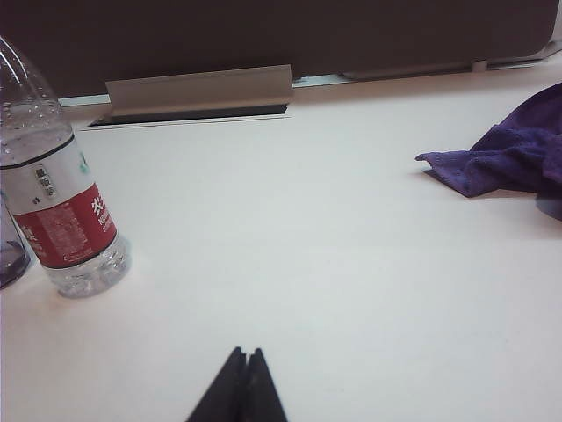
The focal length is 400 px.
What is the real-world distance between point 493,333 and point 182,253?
0.847 ft

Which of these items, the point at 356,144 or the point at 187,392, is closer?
the point at 187,392

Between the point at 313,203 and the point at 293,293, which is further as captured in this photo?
the point at 313,203

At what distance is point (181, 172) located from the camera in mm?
519

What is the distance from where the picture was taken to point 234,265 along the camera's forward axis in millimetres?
347

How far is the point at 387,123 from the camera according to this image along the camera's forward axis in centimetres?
55.9

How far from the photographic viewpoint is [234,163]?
520mm

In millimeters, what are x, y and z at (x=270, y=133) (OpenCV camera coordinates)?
(-22, -113, 590)

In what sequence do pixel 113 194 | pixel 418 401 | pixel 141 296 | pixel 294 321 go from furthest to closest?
1. pixel 113 194
2. pixel 141 296
3. pixel 294 321
4. pixel 418 401

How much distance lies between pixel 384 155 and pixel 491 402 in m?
0.31

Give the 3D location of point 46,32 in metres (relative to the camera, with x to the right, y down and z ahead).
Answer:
(-0.448, -0.332, 0.747)

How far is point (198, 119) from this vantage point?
27.07 inches

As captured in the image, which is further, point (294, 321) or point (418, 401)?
point (294, 321)

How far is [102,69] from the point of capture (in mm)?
778

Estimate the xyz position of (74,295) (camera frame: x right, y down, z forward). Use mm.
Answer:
(-177, 72, 336)

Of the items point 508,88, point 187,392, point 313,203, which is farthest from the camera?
point 508,88

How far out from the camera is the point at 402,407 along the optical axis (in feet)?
0.73

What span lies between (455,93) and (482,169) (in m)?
0.29

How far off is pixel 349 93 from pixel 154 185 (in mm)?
373

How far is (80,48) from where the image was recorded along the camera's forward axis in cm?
75.9

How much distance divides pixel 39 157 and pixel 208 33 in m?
0.51

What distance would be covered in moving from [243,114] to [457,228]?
1.424ft

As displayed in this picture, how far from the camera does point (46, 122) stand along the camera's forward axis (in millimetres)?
275
